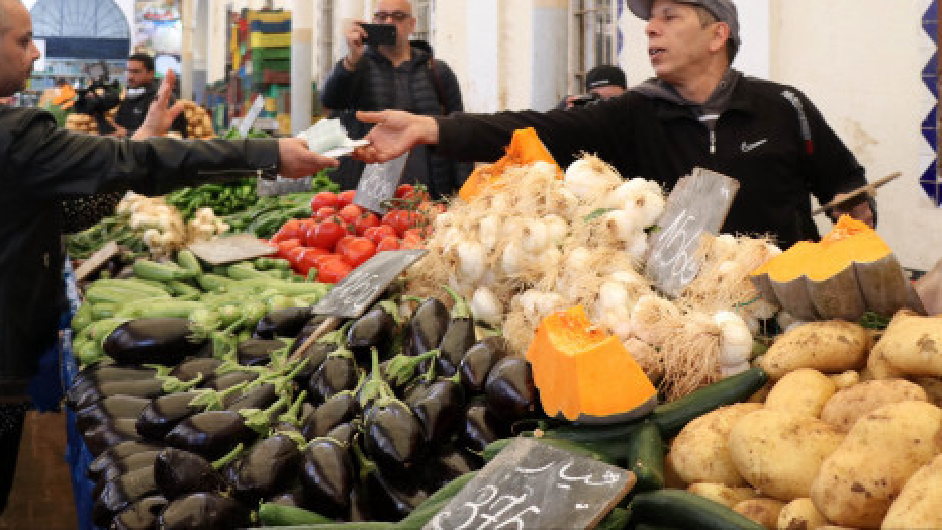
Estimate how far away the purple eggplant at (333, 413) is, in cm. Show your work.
Edge pixels: (302, 432), (356, 398)
Physical size ≈ 12.3 cm
Size in pixels = √((356 - 302)² + (432 - 398)²) = 64 px
Focal length ≈ 1040 px
Distance from the camera = focal length × physical size / size in pixels = 1040 × 12.3 / 64 = 199.9 cm
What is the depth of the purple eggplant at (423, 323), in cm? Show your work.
Edge pixels: (438, 299), (412, 355)
Physical size ≈ 13.1 cm
Size in pixels = √((438 - 412)² + (355 - 299)²) = 62 px
Distance from the camera = focal length × physical size / size in pixels = 1040 × 13.1 / 62 = 219.7 cm
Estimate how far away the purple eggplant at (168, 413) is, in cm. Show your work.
Edge pixels: (142, 437), (201, 392)
Physical size ≈ 15.4 cm
Size in pixels = √((201 - 142)² + (437 - 392)²) = 74 px
Distance from the camera = focal length × physical size / size in pixels = 1040 × 15.4 / 74 = 216.4 cm
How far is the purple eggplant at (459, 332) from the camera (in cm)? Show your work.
Edge pixels: (455, 292), (441, 375)
Physical size ≈ 17.1 cm
Size in pixels = √((455 - 441)² + (375 - 292)²) = 84 px
Distance from the camera = focal length × physical size / size in pixels = 1040 × 17.1 / 84 = 211.7 cm
